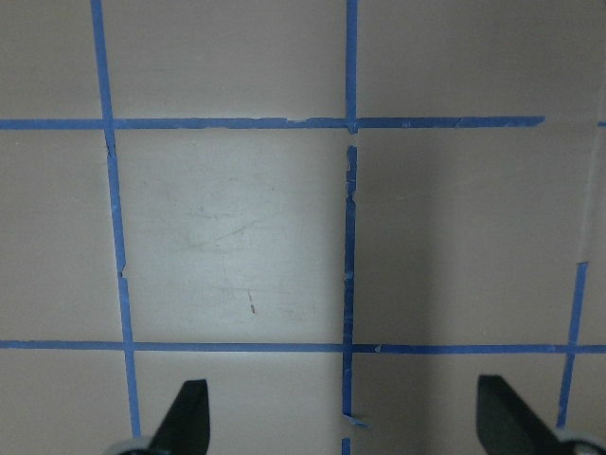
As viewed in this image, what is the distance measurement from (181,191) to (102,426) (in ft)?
0.96

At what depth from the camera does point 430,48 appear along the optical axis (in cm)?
40.8

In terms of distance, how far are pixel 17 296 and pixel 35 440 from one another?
17.9cm

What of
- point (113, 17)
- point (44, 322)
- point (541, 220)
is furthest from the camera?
point (44, 322)

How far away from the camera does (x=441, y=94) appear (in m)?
0.42

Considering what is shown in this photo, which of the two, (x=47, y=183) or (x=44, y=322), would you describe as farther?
(x=44, y=322)

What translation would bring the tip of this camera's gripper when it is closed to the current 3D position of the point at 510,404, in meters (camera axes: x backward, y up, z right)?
(0.037, 0.008, 0.045)

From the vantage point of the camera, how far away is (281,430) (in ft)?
1.64

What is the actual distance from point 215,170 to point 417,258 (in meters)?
0.22

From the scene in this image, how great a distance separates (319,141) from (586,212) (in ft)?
0.91

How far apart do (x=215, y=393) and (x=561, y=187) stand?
0.42m

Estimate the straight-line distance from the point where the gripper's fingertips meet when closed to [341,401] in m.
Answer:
0.36

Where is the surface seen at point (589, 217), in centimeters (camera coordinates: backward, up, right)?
(-43.9, 1.2, 28.5)

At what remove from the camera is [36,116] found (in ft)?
1.41

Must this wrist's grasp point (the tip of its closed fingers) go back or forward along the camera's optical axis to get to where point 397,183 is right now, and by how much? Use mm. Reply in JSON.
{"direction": "forward", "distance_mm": 276}

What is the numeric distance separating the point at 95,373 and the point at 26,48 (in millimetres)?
343

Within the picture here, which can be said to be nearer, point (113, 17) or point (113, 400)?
point (113, 17)

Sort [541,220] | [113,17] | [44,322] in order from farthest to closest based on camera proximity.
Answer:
[44,322], [541,220], [113,17]

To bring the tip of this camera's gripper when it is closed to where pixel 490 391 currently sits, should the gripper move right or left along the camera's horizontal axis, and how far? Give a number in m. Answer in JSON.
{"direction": "right", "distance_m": 0.044}

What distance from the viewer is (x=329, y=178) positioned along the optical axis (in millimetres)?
437

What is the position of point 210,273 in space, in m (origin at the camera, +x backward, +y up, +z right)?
(-0.461, -0.046, -0.100)

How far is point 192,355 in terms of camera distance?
0.48 meters

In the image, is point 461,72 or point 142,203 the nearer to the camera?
point 461,72

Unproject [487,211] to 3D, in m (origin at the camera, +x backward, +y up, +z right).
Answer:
(-0.440, 0.017, 0.182)

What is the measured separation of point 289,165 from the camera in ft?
1.43

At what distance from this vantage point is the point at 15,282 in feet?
1.54

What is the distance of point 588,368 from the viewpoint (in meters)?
0.47
